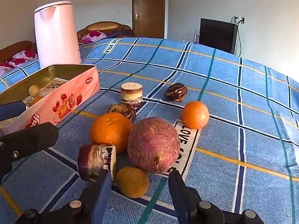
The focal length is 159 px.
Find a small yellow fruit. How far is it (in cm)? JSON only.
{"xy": [132, 181], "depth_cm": 12.1}
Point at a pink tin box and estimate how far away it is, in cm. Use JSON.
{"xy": [64, 102], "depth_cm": 21.4}
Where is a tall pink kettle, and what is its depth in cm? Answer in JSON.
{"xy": [57, 33], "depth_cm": 32.7}
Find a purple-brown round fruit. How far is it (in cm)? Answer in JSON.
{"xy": [153, 145], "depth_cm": 12.1}
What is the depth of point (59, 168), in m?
0.15
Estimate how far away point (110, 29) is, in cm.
305.9
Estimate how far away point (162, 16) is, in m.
3.40
